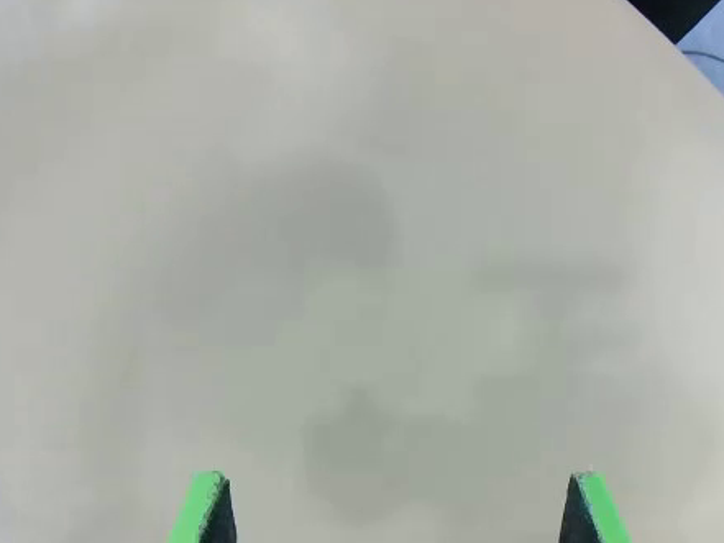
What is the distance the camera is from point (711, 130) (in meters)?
0.328

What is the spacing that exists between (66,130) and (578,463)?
303 mm

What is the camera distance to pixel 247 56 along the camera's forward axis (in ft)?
0.950

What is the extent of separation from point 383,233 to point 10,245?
0.591 feet

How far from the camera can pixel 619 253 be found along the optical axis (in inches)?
11.72

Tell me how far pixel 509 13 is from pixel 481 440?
0.781 ft

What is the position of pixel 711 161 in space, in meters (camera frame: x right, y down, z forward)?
(0.214, -0.073, 0.323)

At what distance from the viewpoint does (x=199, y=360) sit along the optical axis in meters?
0.255

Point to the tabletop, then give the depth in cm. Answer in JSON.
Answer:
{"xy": [378, 222], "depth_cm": 28.1}

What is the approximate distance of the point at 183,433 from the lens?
247 mm

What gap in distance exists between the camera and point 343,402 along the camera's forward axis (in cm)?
26.0

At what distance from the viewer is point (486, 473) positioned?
0.263 meters

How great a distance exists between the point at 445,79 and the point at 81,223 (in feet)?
0.642

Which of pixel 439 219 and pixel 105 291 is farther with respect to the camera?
pixel 439 219

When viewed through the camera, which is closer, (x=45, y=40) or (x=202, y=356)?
(x=202, y=356)

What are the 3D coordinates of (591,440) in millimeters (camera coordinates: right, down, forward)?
(114, 83, 274)

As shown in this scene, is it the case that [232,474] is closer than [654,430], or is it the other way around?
[232,474]

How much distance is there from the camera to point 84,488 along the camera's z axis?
0.772 ft
